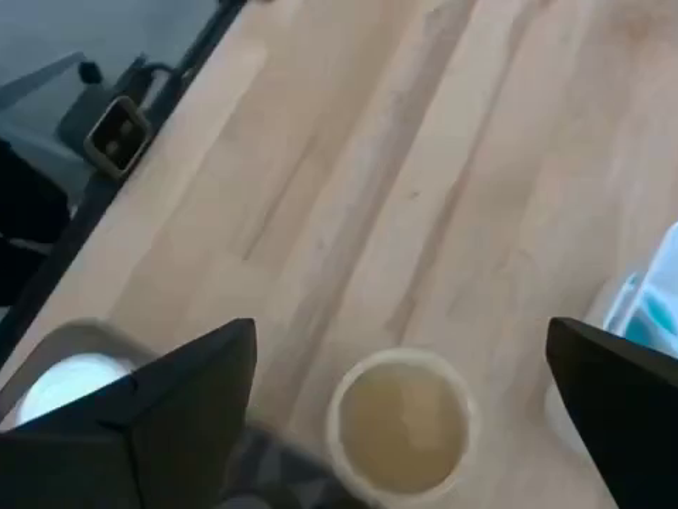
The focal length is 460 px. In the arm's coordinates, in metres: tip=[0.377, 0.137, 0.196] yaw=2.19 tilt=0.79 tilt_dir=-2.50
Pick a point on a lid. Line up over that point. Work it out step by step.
Lid: at (400, 416)
Going straight down, the gripper lands at: (388, 390)
Error right in the image ~ 0.005 m
Error up in the image ~ -0.011 m
Image right, in the arm's axes = (cos(yaw), sin(yaw)) = (cos(2.19), sin(2.19)) = (-0.580, 0.814)
Image up, in the arm's axes = (-sin(yaw), cos(yaw)) = (-0.814, -0.580)
Move = error right * image right + error up * image up = 0.005 * (-0.580, 0.814) + (-0.011) * (-0.814, -0.580) = (0.006, 0.010) m
Goal = tip + move = (0.377, 0.137) + (0.006, 0.010) = (0.383, 0.147) m
Distance to move = sqrt(0.006**2 + 0.010**2) = 0.012 m
Lined up before the move (within 0.02 m)? 0.012 < 0.02, so yes
